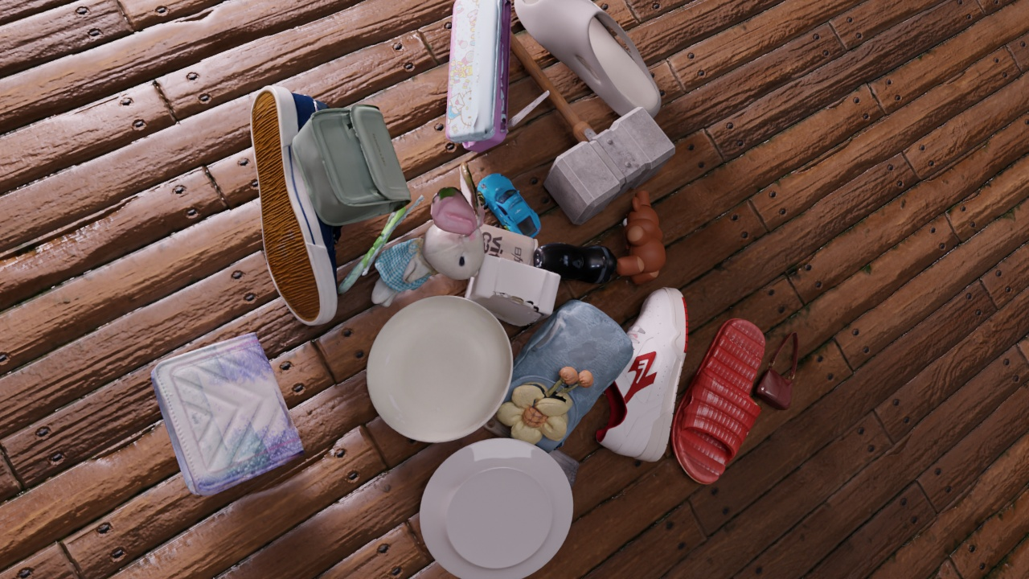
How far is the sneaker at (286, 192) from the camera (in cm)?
90.5
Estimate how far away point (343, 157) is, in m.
0.812
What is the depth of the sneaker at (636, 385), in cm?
98.6
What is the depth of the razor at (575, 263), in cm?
97.8
